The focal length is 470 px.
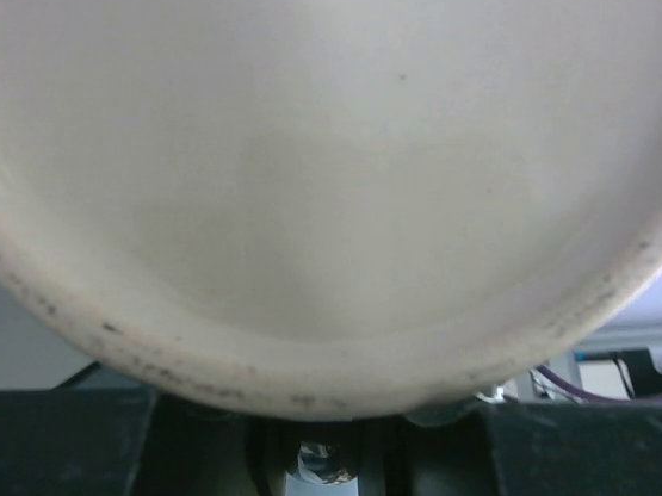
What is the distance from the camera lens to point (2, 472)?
0.099 feet

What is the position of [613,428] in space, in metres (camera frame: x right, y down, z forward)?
(0.020, 0.012, 0.032)

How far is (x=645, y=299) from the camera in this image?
757 millimetres

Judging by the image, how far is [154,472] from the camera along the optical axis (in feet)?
0.099

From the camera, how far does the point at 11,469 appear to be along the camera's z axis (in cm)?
3.0

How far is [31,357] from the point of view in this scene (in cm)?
37.1

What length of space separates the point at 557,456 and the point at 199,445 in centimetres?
2.4

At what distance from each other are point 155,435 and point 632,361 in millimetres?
1020

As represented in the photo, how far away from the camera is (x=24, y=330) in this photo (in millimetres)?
369

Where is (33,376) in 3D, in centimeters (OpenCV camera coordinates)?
(-24.3, 10.5, 37.1)

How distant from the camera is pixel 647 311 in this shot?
0.761 meters

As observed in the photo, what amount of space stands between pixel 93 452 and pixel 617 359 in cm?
101.9

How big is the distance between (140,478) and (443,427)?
0.067ft

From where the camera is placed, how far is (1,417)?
33 mm

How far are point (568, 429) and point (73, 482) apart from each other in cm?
3.4

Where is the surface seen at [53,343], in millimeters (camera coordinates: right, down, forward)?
(-239, 82, 390)

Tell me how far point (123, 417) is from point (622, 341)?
91.4 cm

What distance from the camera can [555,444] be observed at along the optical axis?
0.103 feet
